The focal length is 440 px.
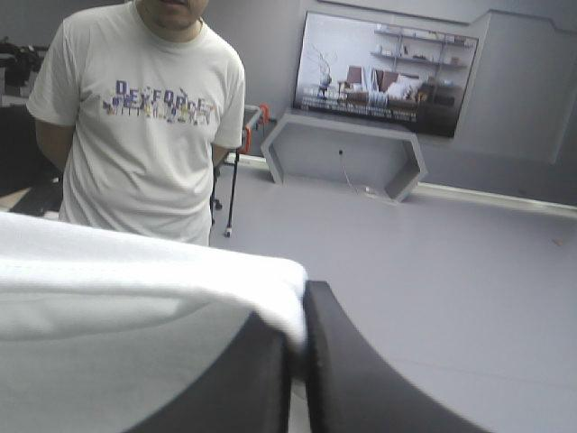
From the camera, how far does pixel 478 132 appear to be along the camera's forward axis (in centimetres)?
366.4

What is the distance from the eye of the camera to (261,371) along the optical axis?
0.253ft

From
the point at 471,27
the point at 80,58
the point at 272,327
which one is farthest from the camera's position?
the point at 471,27

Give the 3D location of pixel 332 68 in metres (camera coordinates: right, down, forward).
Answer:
(0.367, -1.045, 3.657)

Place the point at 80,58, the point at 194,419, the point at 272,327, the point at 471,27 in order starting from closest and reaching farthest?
the point at 194,419 < the point at 272,327 < the point at 80,58 < the point at 471,27

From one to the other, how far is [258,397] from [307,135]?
12.301 ft

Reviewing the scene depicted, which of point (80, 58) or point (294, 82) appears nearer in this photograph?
point (80, 58)

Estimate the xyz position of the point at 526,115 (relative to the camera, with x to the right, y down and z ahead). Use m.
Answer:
(1.900, -0.640, 3.567)

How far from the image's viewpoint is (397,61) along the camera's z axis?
3.596m

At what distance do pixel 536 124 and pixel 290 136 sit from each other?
1.970 meters

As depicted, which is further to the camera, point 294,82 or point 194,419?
point 294,82

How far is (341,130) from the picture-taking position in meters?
3.735

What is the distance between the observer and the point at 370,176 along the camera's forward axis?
12.602 feet

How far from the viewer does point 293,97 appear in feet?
12.319

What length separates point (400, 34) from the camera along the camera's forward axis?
353.3 centimetres

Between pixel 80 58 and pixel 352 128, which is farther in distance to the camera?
pixel 352 128

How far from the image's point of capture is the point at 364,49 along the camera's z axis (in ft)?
11.774

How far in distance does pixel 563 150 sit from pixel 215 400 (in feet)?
13.841

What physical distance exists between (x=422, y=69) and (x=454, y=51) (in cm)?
26.6

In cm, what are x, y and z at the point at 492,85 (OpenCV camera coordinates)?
(161.3, -86.8, 353.0)

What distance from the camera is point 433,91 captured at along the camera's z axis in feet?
11.974

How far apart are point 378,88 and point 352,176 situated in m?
0.758
